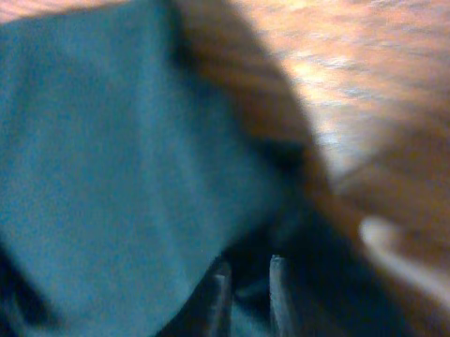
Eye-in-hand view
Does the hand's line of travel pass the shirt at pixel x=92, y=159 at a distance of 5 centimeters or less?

no

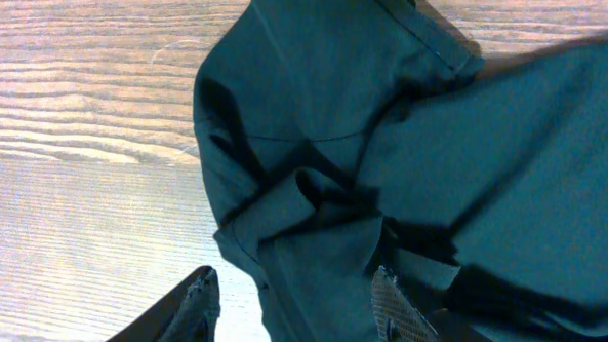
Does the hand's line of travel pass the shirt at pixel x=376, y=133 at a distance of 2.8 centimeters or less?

no

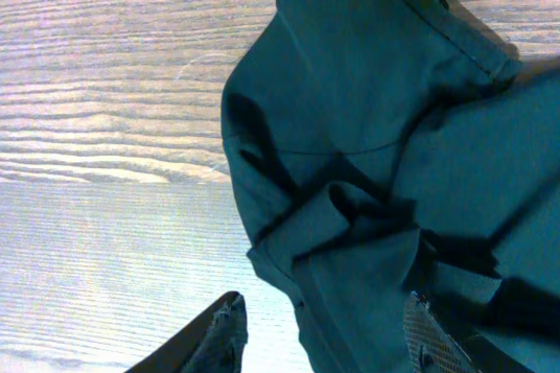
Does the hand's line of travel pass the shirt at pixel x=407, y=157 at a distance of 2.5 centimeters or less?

no

